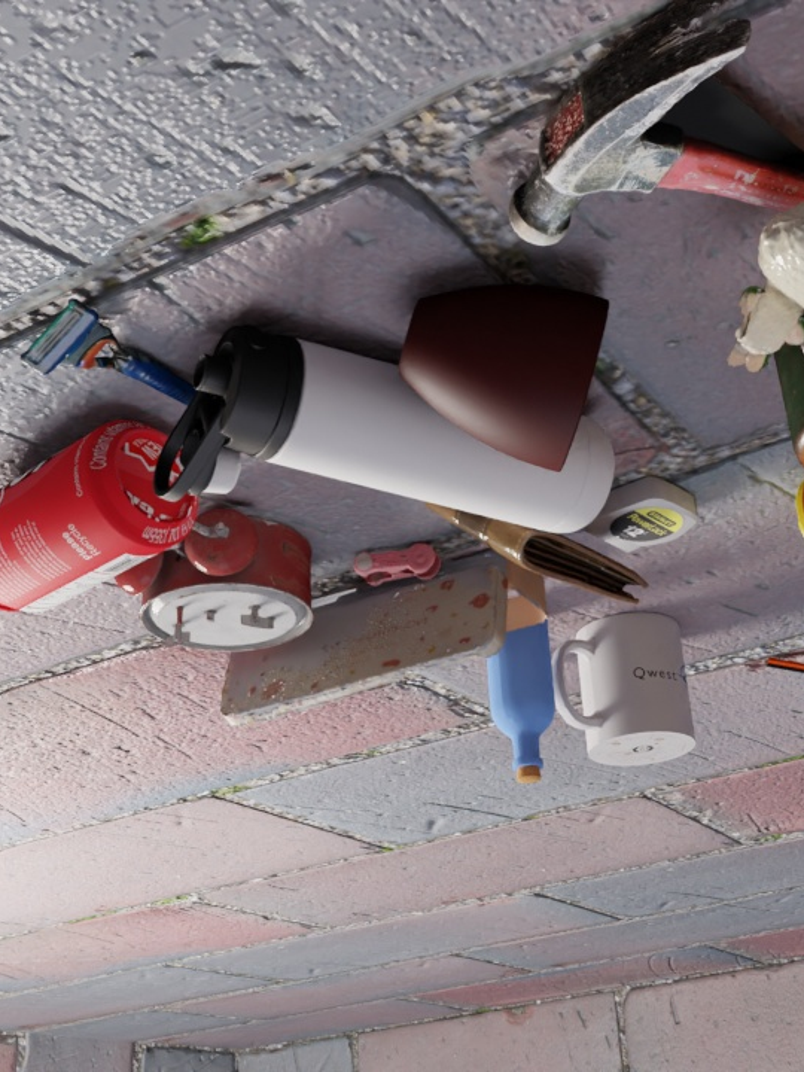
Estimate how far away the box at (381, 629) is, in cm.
95.4
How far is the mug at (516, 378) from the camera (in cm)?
67.5
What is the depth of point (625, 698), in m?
1.015
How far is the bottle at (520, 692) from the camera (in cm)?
100.3
